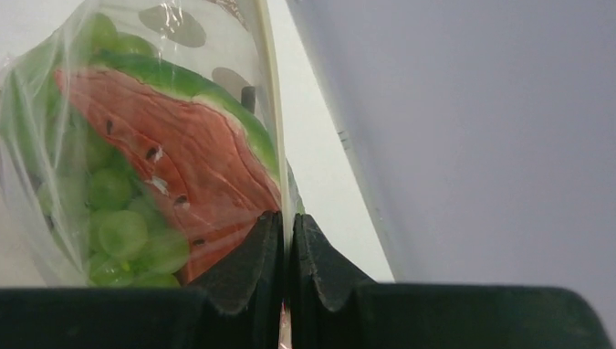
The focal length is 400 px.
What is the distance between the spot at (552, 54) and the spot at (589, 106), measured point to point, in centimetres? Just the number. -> 6.4
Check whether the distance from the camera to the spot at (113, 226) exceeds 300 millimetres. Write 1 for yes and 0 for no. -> 0
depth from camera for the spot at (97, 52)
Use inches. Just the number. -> 5.9
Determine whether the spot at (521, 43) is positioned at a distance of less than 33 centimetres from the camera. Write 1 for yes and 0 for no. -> 0
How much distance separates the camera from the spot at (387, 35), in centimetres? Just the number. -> 53.1
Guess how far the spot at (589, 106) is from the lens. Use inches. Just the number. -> 15.9
